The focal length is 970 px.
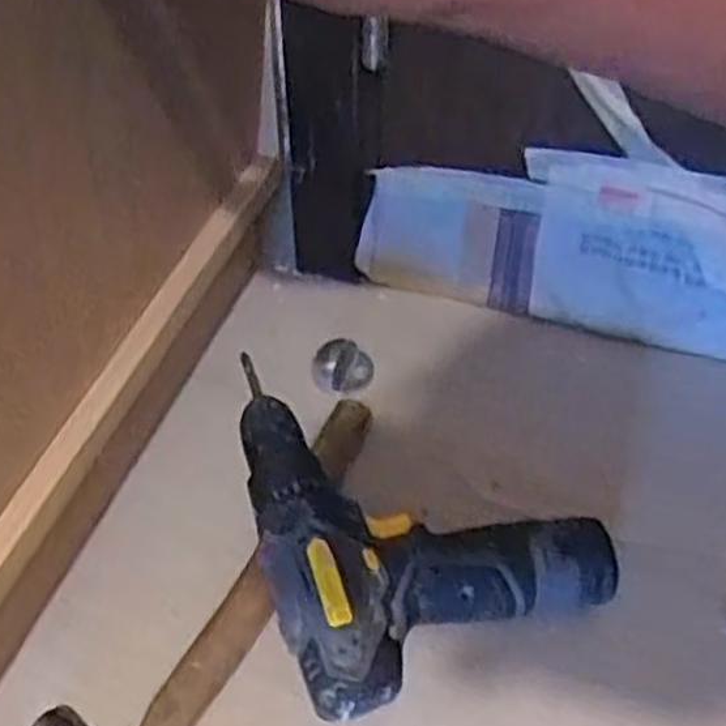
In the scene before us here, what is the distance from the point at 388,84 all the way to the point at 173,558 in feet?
1.080

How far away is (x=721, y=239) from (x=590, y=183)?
92 mm

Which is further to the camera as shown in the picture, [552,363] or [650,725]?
[552,363]

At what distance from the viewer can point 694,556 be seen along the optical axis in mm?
603

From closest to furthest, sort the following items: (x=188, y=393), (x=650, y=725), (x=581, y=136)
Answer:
(x=650, y=725) → (x=581, y=136) → (x=188, y=393)

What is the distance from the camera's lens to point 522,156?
648 mm

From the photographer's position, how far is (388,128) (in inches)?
26.04

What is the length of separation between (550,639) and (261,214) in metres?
0.367

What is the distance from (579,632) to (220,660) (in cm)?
20.5

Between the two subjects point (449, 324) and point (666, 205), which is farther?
point (449, 324)

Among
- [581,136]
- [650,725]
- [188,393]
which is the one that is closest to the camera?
[650,725]

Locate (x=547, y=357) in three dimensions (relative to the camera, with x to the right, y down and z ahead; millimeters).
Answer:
(137, -4, 723)

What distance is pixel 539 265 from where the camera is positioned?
0.699 metres

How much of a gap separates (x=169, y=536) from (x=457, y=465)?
0.192 meters

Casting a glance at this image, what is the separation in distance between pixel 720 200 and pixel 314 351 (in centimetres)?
29.2

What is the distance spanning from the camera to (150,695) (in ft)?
1.760

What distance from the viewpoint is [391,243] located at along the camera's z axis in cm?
71.6

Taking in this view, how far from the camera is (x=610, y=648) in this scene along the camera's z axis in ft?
1.834

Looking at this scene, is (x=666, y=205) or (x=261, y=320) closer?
(x=666, y=205)

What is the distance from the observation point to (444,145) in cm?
66.0

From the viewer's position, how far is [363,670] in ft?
1.650

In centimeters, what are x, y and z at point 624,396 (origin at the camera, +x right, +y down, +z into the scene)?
(18.6, 2.4, 69.6)

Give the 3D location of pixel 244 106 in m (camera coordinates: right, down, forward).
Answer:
(-0.075, -0.164, 0.620)
